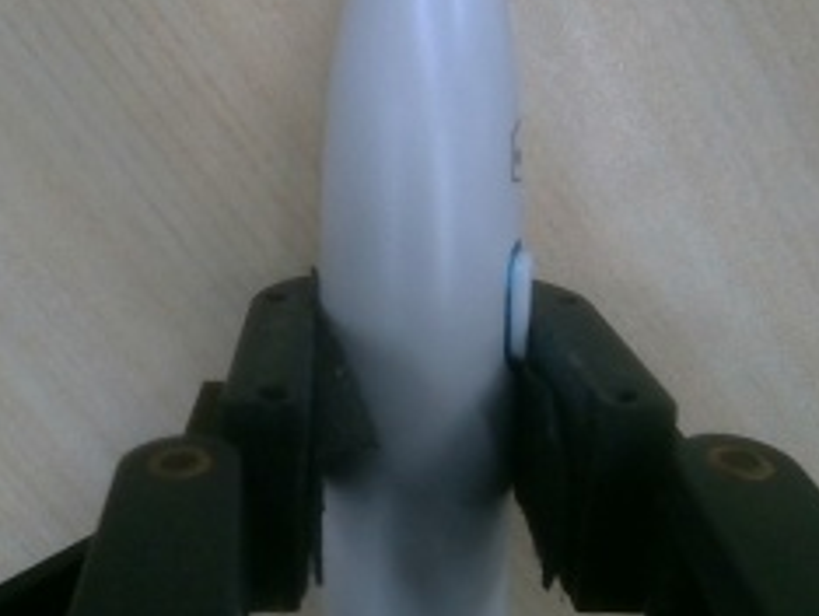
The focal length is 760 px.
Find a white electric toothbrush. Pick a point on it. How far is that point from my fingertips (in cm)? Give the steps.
Where the fingertips would meet: pixel (401, 331), depth ≈ 11.2 cm
White electric toothbrush: pixel (421, 208), depth ≈ 8.3 cm
Ahead = object depth - fingertip depth = 8.3 - 11.2 = -2.9 cm
Right of the fingertips ≈ 0.0 cm
Down from the fingertips ≈ -1.5 cm
Total distance = √(ahead² + right² + down²) = √((-2.9)² + 0.0² + (-1.5)²) = 3.3 cm
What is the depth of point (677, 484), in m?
0.068
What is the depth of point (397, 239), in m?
0.084
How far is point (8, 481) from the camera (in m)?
0.119
